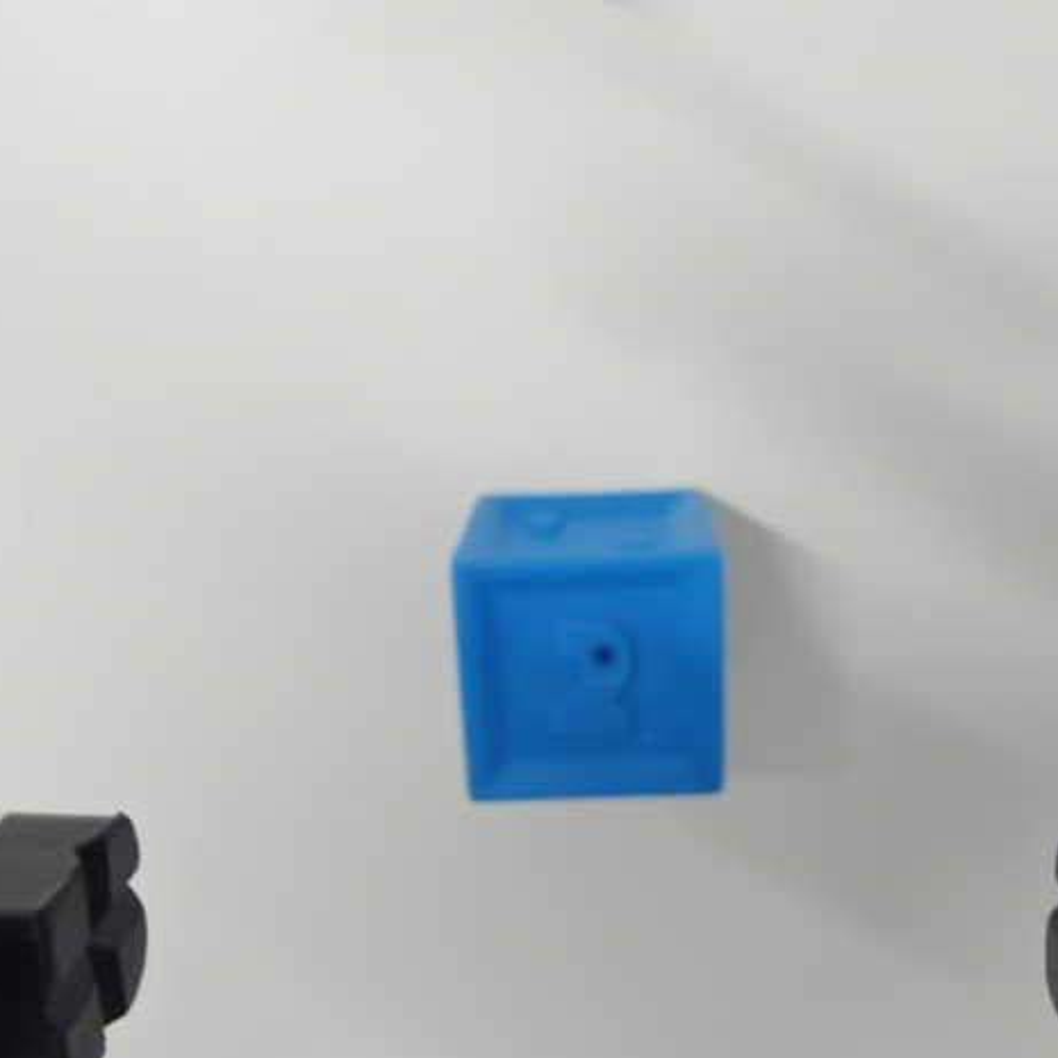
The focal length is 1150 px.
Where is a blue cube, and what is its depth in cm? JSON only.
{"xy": [590, 592], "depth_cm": 22.6}
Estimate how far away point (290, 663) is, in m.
0.28
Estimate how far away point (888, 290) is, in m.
0.26
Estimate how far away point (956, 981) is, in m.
0.31
